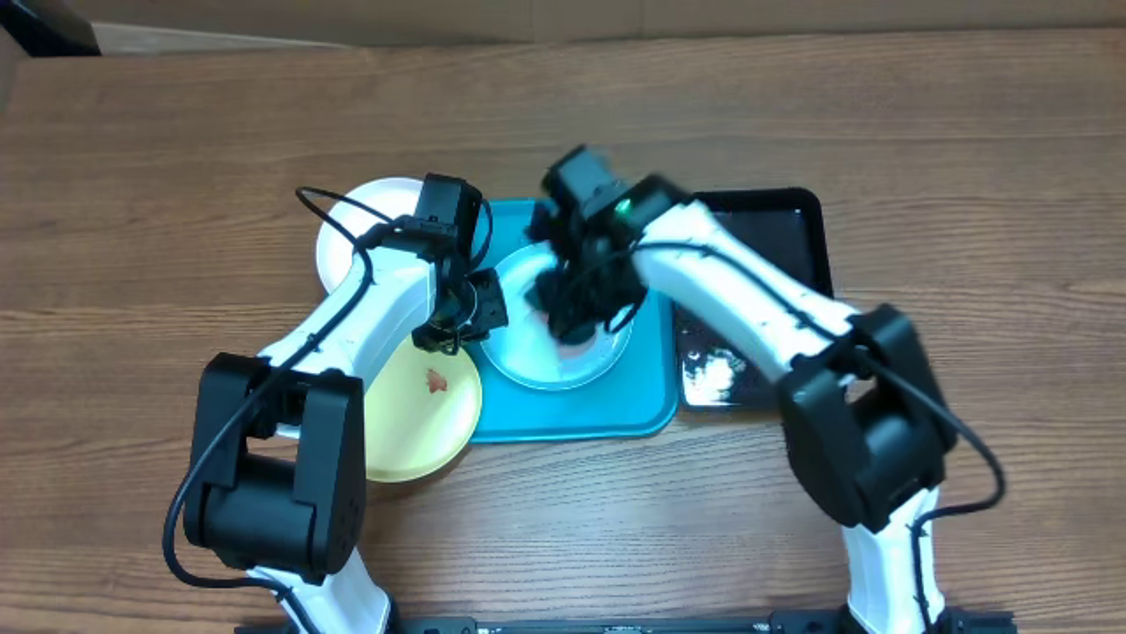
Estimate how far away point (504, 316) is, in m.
0.824
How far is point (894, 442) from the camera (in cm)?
51.0
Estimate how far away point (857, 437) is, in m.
0.491
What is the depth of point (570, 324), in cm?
77.6
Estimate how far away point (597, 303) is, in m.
0.772
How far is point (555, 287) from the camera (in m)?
0.785
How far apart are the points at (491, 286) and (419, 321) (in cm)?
20.5
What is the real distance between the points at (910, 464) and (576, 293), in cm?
35.9
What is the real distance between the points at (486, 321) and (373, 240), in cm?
20.4
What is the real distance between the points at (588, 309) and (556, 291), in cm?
3.5
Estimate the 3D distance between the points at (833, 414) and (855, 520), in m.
0.081
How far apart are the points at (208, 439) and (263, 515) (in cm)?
5.5
